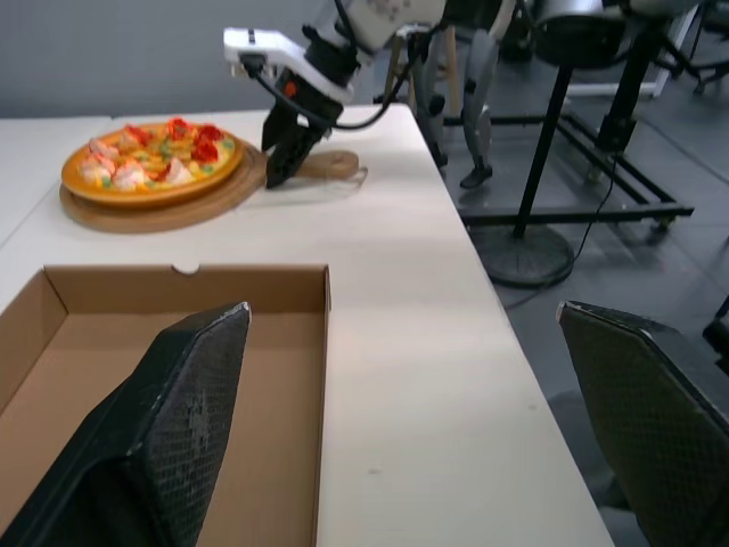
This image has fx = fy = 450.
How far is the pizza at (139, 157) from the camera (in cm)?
41.6
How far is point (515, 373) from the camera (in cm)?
29.6
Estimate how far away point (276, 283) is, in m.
0.30
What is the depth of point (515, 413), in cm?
27.3
